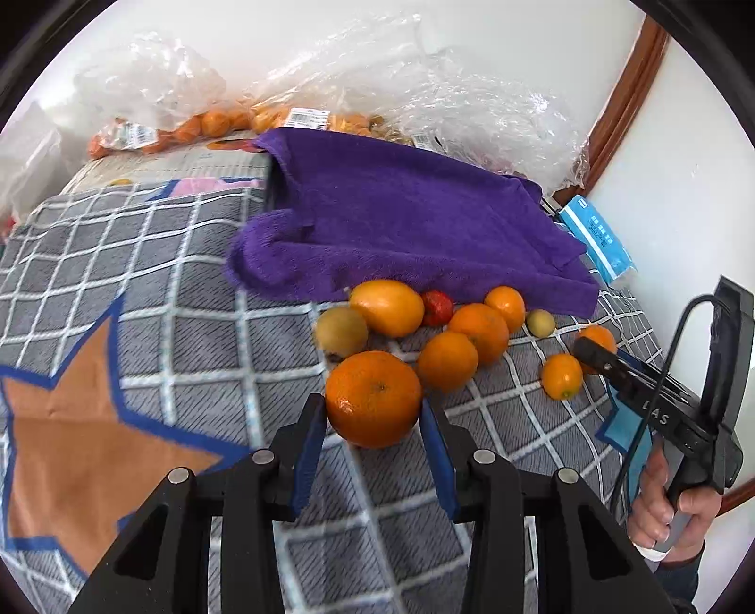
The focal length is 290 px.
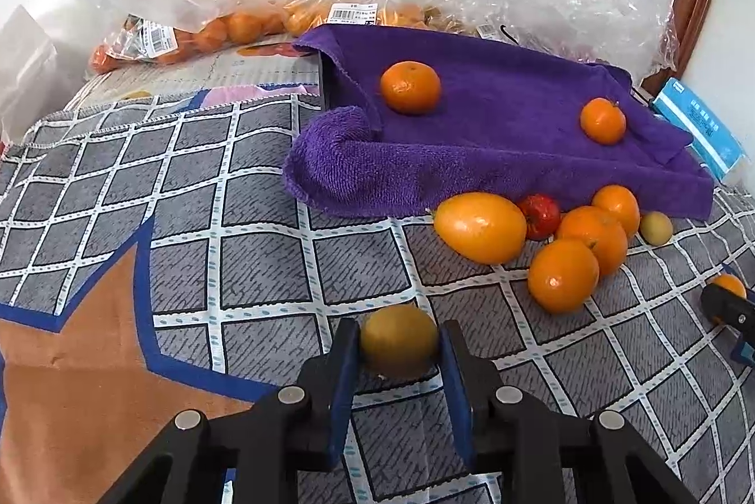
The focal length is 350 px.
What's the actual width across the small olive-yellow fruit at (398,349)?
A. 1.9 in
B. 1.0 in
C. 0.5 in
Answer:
B. 1.0 in
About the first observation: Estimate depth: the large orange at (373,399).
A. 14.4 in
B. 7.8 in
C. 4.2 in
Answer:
C. 4.2 in
